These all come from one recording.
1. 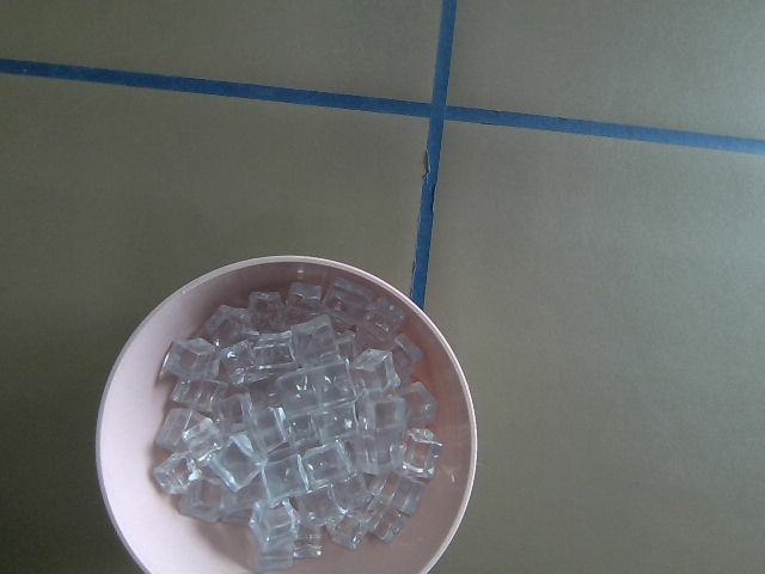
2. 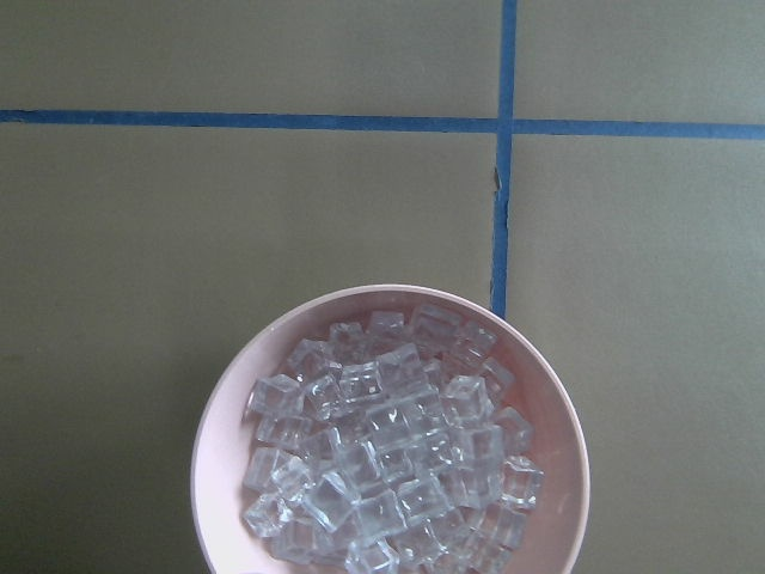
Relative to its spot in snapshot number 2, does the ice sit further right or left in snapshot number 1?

Right.

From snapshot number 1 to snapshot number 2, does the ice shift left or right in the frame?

Left.

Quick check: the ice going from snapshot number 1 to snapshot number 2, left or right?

Left.

